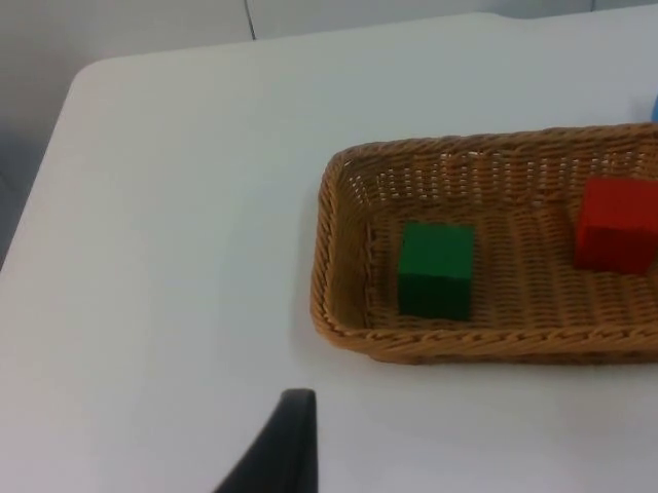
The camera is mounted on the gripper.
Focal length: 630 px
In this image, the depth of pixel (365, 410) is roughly 43 cm.
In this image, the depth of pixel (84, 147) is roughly 65 cm.
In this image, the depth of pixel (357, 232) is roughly 50 cm.
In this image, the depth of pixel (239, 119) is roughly 65 cm.
